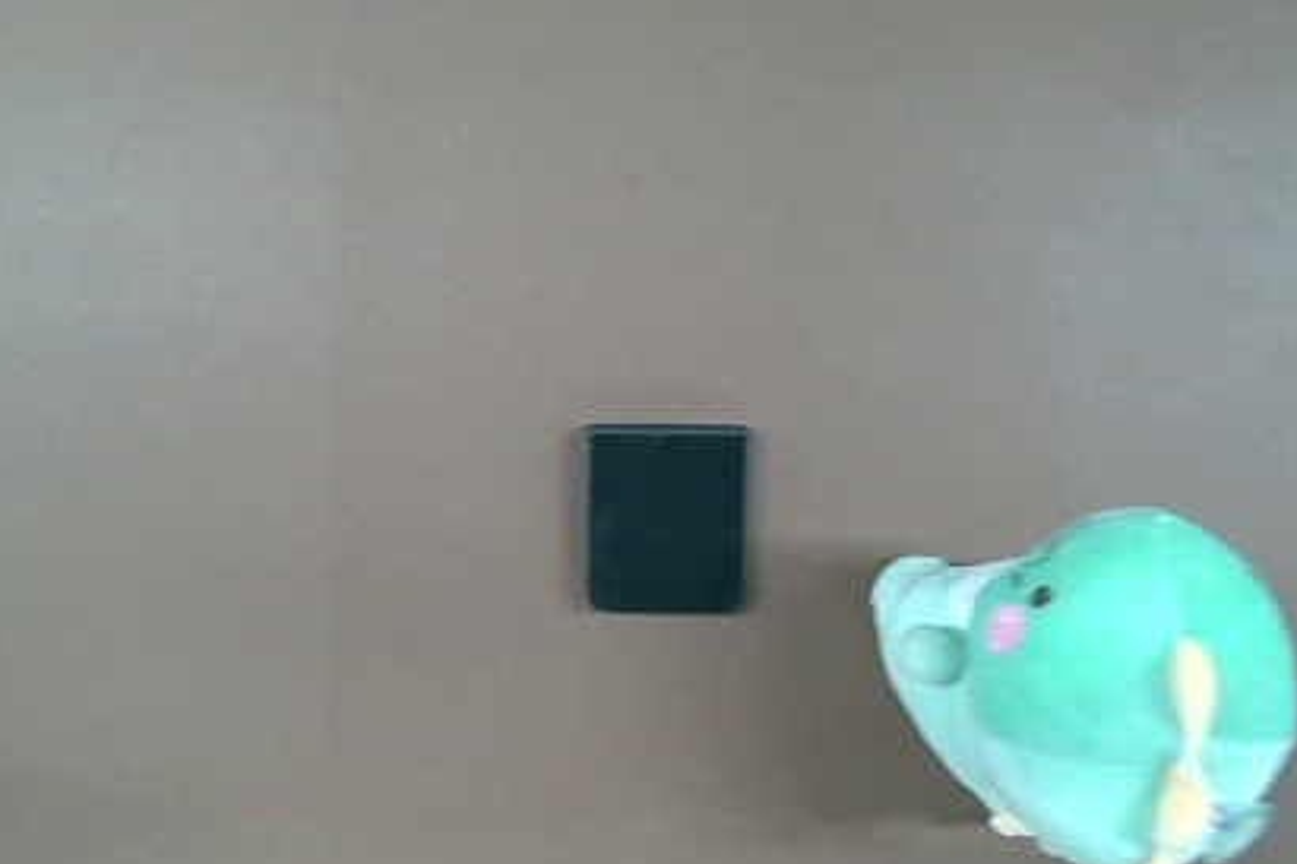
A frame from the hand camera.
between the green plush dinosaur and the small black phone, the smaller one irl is the small black phone.
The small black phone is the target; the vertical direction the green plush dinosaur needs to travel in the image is up.
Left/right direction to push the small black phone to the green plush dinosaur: right.
